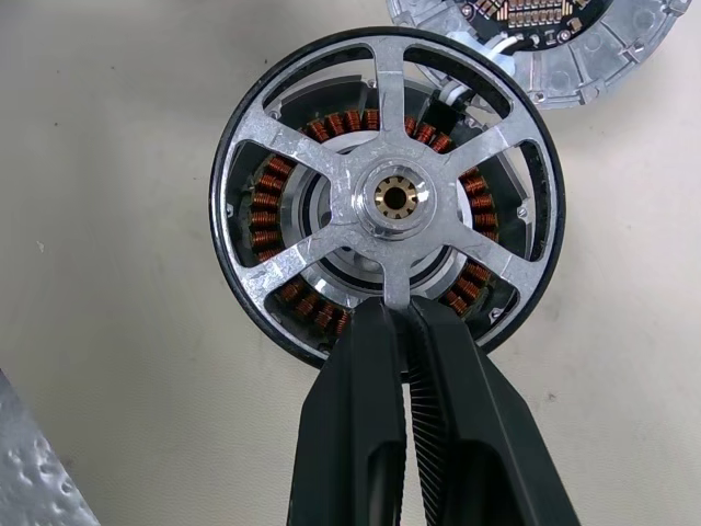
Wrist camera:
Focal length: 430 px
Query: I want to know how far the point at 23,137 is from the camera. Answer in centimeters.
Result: It's about 14.2 centimeters away.
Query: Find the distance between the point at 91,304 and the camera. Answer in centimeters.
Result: About 13.4 centimeters from the camera.
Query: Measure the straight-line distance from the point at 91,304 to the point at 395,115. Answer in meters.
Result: I get 0.109 meters.
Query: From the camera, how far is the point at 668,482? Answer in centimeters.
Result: That's 14.2 centimeters.
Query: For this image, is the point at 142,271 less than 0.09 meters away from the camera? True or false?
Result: false
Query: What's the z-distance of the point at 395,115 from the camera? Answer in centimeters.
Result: Depth: 9.1 centimeters.
